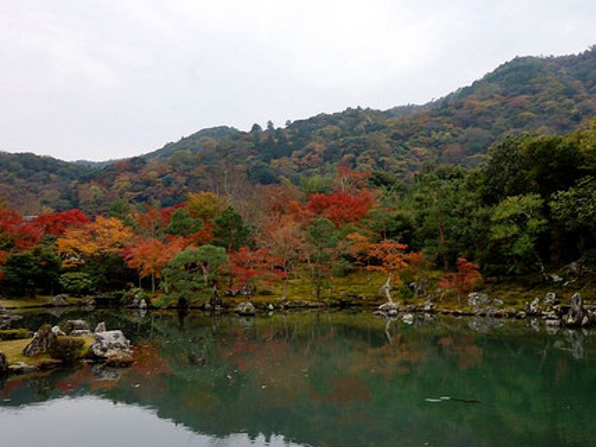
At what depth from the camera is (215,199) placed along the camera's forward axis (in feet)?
132

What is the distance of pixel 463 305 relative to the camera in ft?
81.6

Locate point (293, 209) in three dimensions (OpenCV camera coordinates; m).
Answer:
(-0.32, -1.18, 39.23)

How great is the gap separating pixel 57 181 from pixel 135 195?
18.3 meters

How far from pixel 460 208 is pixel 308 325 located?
11.6 meters

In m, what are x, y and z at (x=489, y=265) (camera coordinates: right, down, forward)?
(11.83, 2.58, 27.23)

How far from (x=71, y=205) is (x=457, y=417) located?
66.3 metres

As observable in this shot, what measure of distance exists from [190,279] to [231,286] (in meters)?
3.81

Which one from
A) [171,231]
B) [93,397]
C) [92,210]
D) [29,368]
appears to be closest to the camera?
[93,397]

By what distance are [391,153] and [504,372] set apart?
6758cm

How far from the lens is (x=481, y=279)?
25.2m

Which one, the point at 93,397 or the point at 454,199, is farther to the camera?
the point at 454,199

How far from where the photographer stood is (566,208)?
2315 cm

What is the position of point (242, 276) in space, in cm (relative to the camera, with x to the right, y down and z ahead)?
(-343, 339, 2981)

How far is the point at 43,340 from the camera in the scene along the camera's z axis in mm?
15064

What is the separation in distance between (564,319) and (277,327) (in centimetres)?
1336

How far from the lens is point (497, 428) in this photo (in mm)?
8607

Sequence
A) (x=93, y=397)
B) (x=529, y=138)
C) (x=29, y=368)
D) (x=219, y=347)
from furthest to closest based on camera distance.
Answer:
(x=529, y=138) → (x=219, y=347) → (x=29, y=368) → (x=93, y=397)

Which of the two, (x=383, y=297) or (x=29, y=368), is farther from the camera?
(x=383, y=297)

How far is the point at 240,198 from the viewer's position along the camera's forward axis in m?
51.3

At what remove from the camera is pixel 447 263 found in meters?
28.0

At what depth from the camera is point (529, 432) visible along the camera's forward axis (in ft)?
27.2

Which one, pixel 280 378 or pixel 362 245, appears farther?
pixel 362 245
